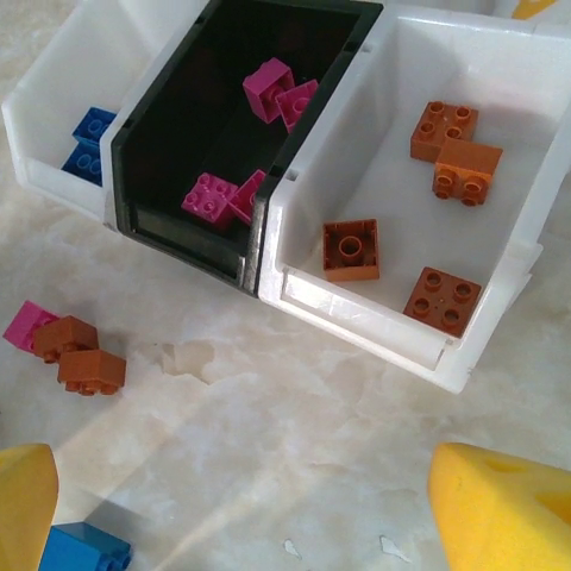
Should the operator aim the camera further left or right to frame the orange lego at (445, 121) in the middle?
[A] left [B] right
[B] right

To tow the orange lego at (445, 121) closer to the centre of the photo, which side of it should the rope be tied to, right or left?
[A] right [B] left
[B] left

Suppose the blue lego at (77, 546) is centered in the frame; which way should the camera turn to center the magenta brick at (292, 101) instead, left or right?
[A] right [B] left
[A] right

If this photo were rotated 90 degrees counterclockwise, would the magenta brick at (292, 101) end up below or above the blue lego at (77, 546)?
[A] below [B] above
[B] above

If this photo were flipped upside down, would the blue lego at (77, 546) appear above the orange lego at (445, 121)?
[A] yes [B] no
[A] yes

Taking the top-left corner as the origin, which would have the maximum y pixel coordinate, the magenta brick at (292, 101) or the blue lego at (77, 546)?
[A] the blue lego [B] the magenta brick
[A] the blue lego

